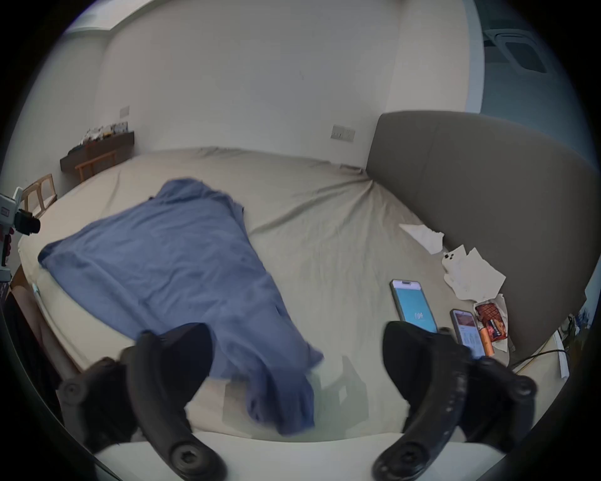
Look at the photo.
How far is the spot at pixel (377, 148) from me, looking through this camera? Roughly 108.7 centimeters from the viewpoint.
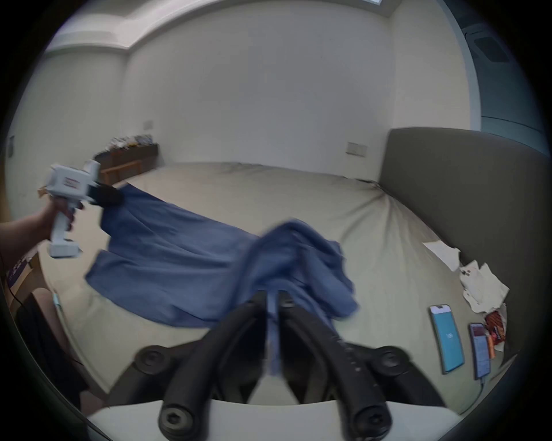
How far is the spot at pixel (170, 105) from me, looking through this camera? Roughly 117.8 centimeters from the viewpoint.
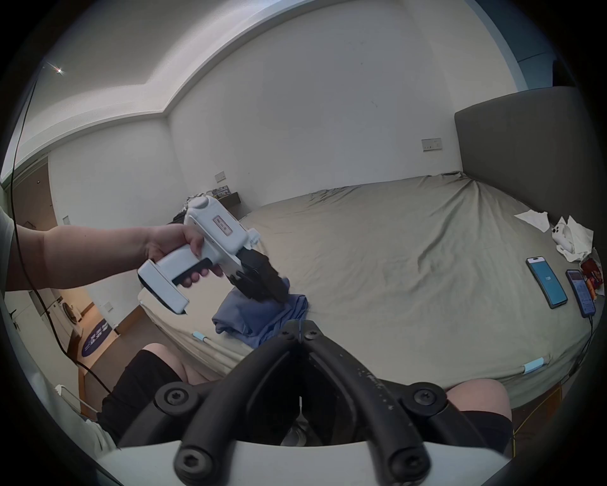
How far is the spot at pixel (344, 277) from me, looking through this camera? Roughly 44.3 centimeters from the viewpoint.
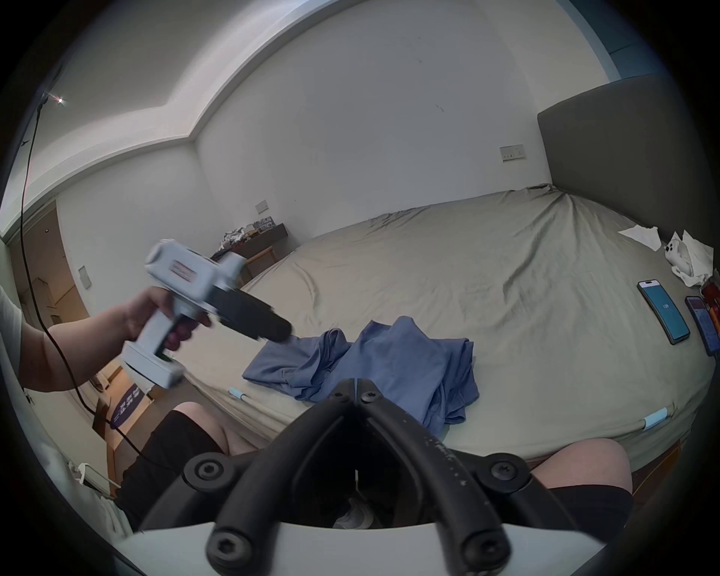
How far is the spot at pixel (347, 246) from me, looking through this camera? Roughly 109.4 centimeters from the viewpoint.
